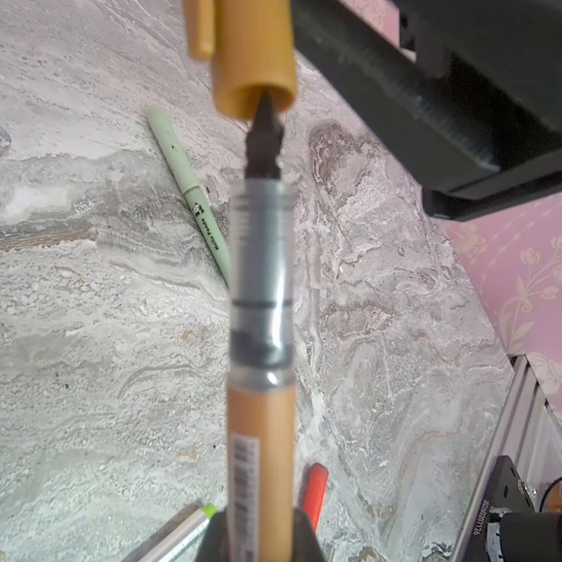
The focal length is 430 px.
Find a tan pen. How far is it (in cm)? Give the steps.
Location: (256, 300)
Edge pixels: (227, 384), (293, 384)
Apparent span = 293 - 227 = 66 px
Real span ≈ 1.0 cm
Depth = focal length × real span / apparent span = 430 × 1.0 / 66 = 6.5 cm
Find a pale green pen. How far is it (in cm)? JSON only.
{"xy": [174, 153], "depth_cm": 29.1}
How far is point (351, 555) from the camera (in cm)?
29.4
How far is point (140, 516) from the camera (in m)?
0.211
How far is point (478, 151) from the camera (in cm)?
9.1
